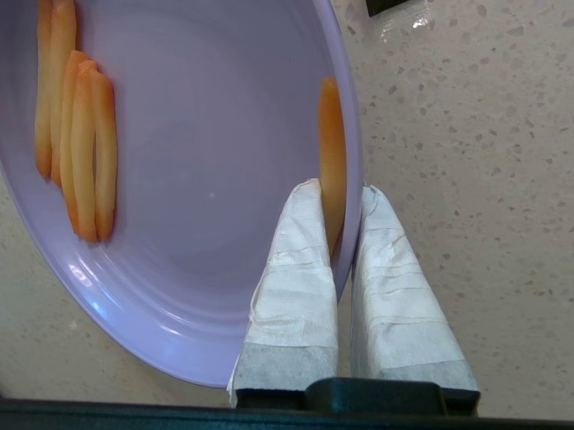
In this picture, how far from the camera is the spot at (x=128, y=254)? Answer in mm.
Roughly 224 millimetres from the viewpoint.
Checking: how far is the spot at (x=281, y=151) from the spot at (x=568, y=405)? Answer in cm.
My estimate is 20.0 centimetres.
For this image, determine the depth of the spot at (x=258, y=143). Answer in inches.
7.0 inches, roughly.
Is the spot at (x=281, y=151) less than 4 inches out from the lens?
no
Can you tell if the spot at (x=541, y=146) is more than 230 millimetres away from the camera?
no
